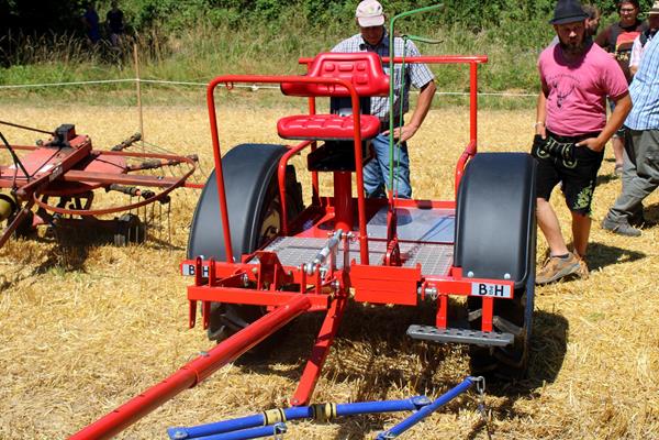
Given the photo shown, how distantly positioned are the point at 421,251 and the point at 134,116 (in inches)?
365

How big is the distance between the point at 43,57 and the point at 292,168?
1328cm

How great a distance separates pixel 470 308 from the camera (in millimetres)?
3893

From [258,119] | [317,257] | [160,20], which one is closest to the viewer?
[317,257]

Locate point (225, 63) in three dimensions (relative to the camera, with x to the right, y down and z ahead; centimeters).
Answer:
(-194, -292, 1647)

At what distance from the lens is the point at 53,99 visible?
14.8 metres

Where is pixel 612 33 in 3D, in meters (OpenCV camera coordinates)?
(2.84, -1.87, 8.88)

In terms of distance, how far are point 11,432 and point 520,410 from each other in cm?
220

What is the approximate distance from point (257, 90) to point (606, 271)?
10876mm

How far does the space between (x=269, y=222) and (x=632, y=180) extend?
3.40 metres

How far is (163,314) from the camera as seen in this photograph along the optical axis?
509 centimetres

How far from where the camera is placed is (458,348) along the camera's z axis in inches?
177

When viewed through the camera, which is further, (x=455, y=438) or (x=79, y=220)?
(x=79, y=220)

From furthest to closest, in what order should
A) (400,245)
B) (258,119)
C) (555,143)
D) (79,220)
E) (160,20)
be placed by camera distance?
(160,20)
(258,119)
(79,220)
(555,143)
(400,245)

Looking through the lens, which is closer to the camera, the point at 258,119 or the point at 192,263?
the point at 192,263

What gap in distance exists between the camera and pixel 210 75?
1608 cm

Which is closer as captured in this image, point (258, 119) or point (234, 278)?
point (234, 278)

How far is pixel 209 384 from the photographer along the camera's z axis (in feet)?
13.7

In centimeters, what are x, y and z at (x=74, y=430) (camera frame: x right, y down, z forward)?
(-110, 91, 380)

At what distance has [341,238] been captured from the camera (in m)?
4.14

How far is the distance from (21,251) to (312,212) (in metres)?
2.19

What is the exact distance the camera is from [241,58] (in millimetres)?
16656

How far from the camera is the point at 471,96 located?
452cm
